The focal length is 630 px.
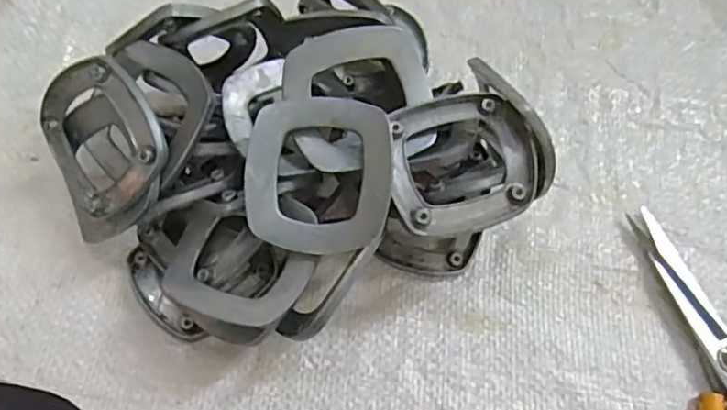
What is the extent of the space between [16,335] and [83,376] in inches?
1.40

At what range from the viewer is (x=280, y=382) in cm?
26.7

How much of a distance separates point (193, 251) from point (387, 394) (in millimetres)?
103

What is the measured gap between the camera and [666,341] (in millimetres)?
296

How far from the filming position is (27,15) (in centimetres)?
32.8

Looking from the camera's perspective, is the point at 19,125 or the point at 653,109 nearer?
the point at 19,125

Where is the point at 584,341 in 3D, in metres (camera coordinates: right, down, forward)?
(0.100, 0.062, 0.291)

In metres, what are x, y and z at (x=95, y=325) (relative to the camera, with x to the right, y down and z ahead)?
(-0.117, 0.053, 0.267)

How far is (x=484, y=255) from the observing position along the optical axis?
0.30 metres

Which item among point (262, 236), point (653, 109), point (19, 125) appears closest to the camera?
point (262, 236)

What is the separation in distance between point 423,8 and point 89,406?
0.28 metres

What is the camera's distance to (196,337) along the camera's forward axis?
10.47 inches

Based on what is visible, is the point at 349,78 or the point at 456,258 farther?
the point at 349,78

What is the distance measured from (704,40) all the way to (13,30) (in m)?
0.39

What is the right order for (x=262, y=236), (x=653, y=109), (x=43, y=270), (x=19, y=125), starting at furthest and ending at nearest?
1. (x=653, y=109)
2. (x=19, y=125)
3. (x=43, y=270)
4. (x=262, y=236)

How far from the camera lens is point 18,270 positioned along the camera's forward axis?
0.903 ft

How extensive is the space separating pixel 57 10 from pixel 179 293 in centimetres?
18.6

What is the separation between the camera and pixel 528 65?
361 millimetres

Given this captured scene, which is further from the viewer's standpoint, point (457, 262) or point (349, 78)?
point (349, 78)

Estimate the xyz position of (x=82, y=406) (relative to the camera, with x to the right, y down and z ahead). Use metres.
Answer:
(-0.117, 0.084, 0.251)

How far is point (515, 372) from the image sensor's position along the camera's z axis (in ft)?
0.92

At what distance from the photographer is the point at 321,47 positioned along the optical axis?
0.26 metres

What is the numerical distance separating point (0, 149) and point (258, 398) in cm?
17.7
